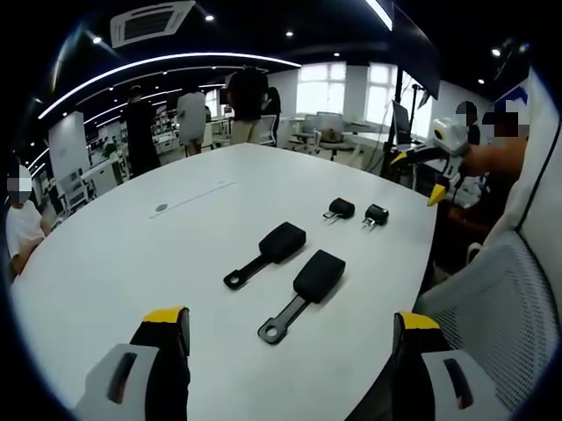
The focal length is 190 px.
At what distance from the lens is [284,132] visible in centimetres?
411.1

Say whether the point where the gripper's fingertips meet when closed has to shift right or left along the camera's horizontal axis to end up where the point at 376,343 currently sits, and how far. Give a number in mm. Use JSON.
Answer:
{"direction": "right", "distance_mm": 110}

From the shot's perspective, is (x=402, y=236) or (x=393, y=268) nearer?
(x=393, y=268)

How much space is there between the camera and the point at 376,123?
12.435 ft

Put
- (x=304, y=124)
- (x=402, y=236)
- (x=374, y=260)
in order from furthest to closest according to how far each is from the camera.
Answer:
(x=304, y=124), (x=402, y=236), (x=374, y=260)

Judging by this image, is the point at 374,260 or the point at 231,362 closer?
the point at 231,362

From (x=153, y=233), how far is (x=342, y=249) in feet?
1.36

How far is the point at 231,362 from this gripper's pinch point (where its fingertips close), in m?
0.13

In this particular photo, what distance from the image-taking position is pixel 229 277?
26.5 centimetres

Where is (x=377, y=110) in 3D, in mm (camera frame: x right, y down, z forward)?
(2210, -2861, 3620)

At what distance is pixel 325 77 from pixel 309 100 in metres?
0.88

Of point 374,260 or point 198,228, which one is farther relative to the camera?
point 198,228

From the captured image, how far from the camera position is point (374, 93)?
11.236ft

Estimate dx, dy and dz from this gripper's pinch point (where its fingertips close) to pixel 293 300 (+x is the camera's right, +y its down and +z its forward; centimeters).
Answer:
(0.4, 4.6, 12.6)

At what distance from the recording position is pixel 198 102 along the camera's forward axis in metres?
1.69

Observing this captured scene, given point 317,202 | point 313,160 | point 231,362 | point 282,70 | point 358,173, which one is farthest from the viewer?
point 282,70

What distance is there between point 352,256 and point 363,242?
0.172ft

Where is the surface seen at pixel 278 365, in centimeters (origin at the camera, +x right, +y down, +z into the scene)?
(-1.1, 16.1, 16.8)

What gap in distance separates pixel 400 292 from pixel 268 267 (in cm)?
22.5

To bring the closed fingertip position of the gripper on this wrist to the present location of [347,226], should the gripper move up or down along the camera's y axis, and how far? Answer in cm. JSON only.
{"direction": "up", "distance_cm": 5.3}

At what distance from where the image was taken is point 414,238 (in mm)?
367

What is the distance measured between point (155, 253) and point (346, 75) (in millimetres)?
5452

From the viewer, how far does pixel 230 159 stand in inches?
32.12

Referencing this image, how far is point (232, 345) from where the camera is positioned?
18.5 centimetres

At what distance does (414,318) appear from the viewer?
0.260 ft

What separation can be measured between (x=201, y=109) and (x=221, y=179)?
1873 millimetres

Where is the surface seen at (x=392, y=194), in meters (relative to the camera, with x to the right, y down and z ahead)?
(0.354, -0.103, 0.561)
